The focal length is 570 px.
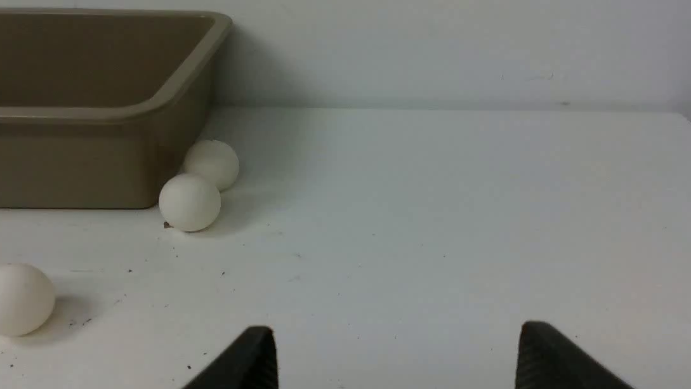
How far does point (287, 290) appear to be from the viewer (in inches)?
14.10

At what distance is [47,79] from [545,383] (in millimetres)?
573

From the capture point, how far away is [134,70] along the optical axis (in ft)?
1.807

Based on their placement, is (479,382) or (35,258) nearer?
(479,382)

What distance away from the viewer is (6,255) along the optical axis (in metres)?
0.392

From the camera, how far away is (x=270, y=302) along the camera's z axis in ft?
1.147

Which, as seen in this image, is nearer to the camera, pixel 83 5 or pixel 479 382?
pixel 479 382

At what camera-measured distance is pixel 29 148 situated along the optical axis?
39.4 cm

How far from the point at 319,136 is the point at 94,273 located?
232 mm

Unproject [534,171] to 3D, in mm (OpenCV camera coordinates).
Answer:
(158, -19, 475)

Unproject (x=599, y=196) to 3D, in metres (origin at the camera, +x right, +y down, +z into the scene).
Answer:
(0.198, 0.001, 0.441)

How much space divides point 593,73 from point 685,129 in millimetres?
101

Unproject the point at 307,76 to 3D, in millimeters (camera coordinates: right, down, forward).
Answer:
(-37, -116, 577)

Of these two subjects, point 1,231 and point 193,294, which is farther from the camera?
point 1,231

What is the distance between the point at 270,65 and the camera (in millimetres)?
573

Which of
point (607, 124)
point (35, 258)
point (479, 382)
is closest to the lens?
point (479, 382)

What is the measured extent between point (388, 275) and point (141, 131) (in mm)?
183

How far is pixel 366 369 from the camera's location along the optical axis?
30.5cm

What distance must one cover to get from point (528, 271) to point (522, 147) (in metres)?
0.173

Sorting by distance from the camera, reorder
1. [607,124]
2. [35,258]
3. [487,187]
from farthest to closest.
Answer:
[607,124] > [487,187] > [35,258]

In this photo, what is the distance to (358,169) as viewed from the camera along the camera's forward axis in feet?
1.575

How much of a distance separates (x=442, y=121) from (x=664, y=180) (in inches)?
7.93

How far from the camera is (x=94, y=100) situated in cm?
56.6
